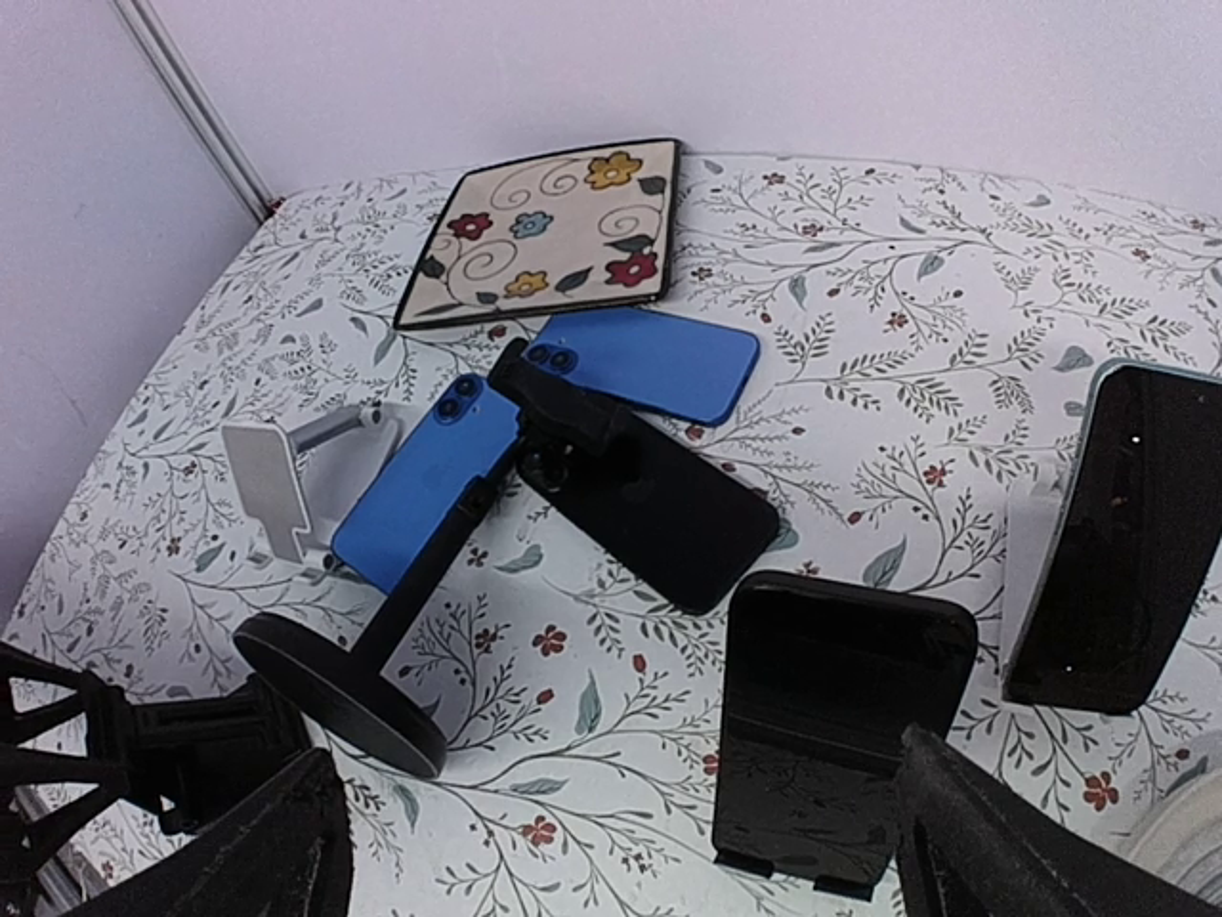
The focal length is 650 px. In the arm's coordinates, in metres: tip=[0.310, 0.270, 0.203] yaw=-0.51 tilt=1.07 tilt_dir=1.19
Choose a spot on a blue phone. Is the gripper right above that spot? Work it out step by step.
Blue phone: at (669, 363)
Going straight down, the gripper lands at: (721, 825)
Gap right in the picture ≈ -0.010 m
Gap up in the picture ≈ 0.260 m
Picture right, in the arm's axes = (cos(yaw), sin(yaw)) = (cos(-0.51), sin(-0.51)) = (0.873, -0.488)
Picture up, in the arm's axes = (-sin(yaw), cos(yaw)) = (0.488, 0.873)
Move = gap right · picture right + gap up · picture up = -0.010 · (0.873, -0.488) + 0.260 · (0.488, 0.873) = (0.118, 0.232) m
Goal = tip + move = (0.310, 0.270) + (0.118, 0.232) = (0.428, 0.502) m
Length of the move = √(0.118² + 0.232²) = 0.260 m
Lined up (within 0.02 m)? 0.260 ≥ 0.02, so no
